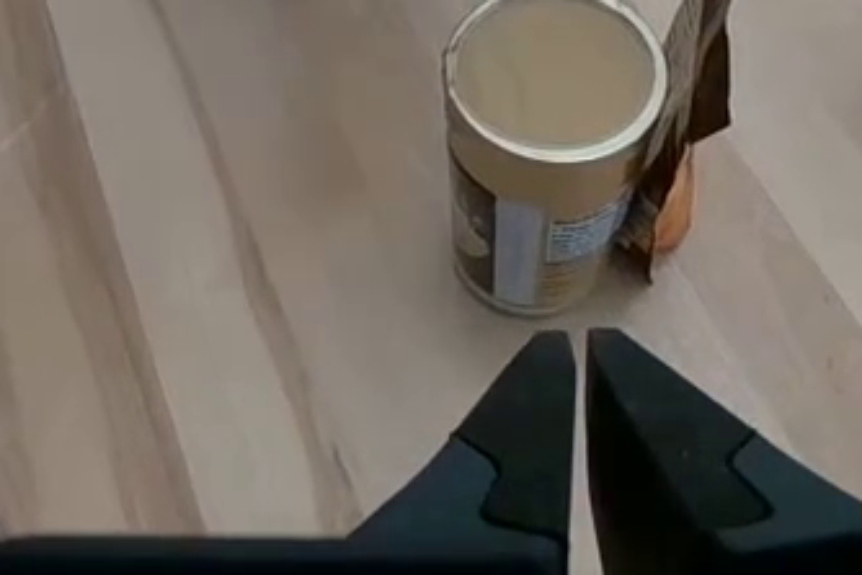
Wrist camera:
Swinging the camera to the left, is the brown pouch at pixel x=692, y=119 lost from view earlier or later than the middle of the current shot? Earlier.
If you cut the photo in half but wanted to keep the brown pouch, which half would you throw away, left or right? Left.
